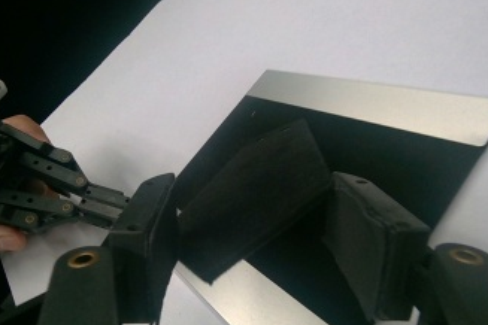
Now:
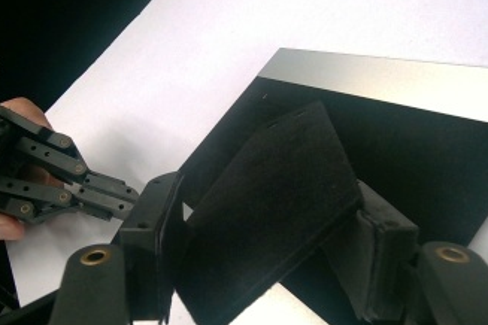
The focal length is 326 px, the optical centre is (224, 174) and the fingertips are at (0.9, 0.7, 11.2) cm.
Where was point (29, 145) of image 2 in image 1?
[31, 159]
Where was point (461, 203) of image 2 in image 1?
[422, 206]
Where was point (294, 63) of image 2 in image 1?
[280, 84]
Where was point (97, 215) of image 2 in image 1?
[97, 224]
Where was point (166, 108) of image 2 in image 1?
[159, 124]
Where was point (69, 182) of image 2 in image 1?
[66, 194]
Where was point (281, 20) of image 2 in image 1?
[266, 44]
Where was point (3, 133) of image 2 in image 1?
[7, 149]
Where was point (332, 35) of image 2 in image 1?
[312, 59]
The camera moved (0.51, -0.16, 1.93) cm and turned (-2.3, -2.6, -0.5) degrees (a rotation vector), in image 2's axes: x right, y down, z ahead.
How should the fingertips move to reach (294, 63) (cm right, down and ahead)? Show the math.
Match in image 1: (280, 84)
Lens distortion: small
With the camera's turn undone = (280, 84) rotated by (2.3, 2.6, 0.5) degrees = (297, 69)
Shift in y = 69 - 63 = 6 px, too small to triangulate
Estimated depth ≈ 22.3 cm
Right of the camera = (x - centre x) · depth / focal length = (294 - 224) · 22.3 / 326 = 4.8 cm
Down from the camera = (y - centre y) · depth / focal length = (63 - 174) · 22.3 / 326 = -7.6 cm
From the fingertips = (right, down, depth) - fingertips = (4.8, -7.6, 22.3) - (0.9, 0.7, 11.2) = (3.9, -8.3, 11.1) cm
Between the fingers? no
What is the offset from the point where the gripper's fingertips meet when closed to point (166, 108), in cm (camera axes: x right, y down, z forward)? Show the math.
Match in image 1: (159, 124)
Lens distortion: small
With the camera's turn undone = (159, 124) rotated by (2.3, 2.6, 0.5) degrees = (174, 110)
Shift in x = 174 - 166 = 8 px, too small to triangulate
Estimated depth ≈ 28.4 cm
Right of the camera = (x - centre x) · depth / focal length = (166 - 224) · 28.4 / 326 = -5.1 cm
Down from the camera = (y - centre y) · depth / focal length = (108 - 174) · 28.4 / 326 = -5.7 cm
From the fingertips = (right, down, depth) - fingertips = (-5.1, -5.7, 28.4) - (0.9, 0.7, 11.2) = (-6.0, -6.4, 17.2) cm
Between the fingers? no
